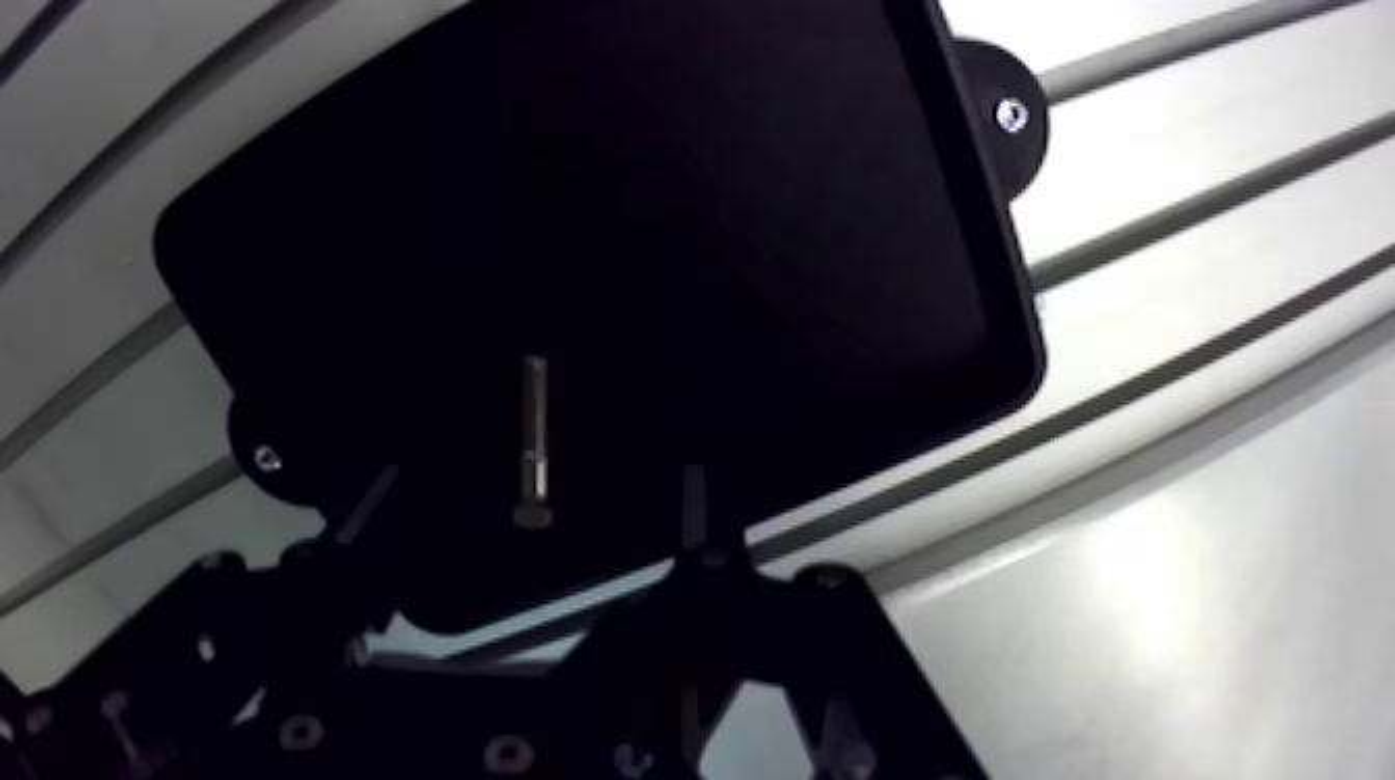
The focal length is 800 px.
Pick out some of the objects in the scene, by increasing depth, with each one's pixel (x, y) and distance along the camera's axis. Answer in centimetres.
- metal bolt: [299, 731], 8.0 cm
- metal bolt: [1011, 115], 17.4 cm
- black plastic tray: [536, 262], 18.9 cm
- metal bolt: [532, 511], 20.6 cm

